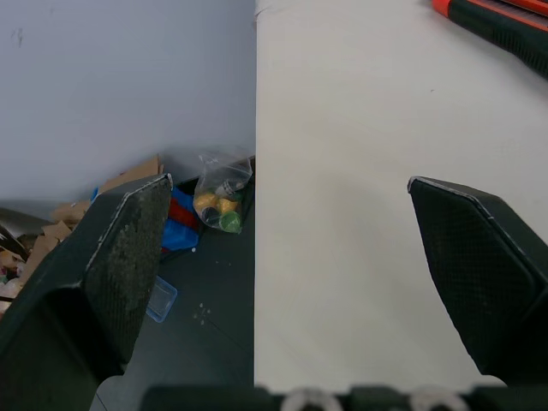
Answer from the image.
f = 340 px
The surface at [480, 207] appears at a camera distance of 69 mm.
In this image, the depth of the surface at [112, 354] is roughly 63 mm.
Along the camera's viewing axis, the surface at [468, 283] is 71 mm out.
The estimated distance from the surface at [123, 342] to the surface at [515, 224] is 80 mm.
In camera coordinates, the surface at [122, 317] has a depth of 66 mm.
From the viewpoint of this photo, the surface at [150, 204] is 81 mm away.
From the viewpoint of this photo, the surface at [123, 342] is 66 mm away.
In this image, the depth of the surface at [515, 224] is roughly 65 mm.
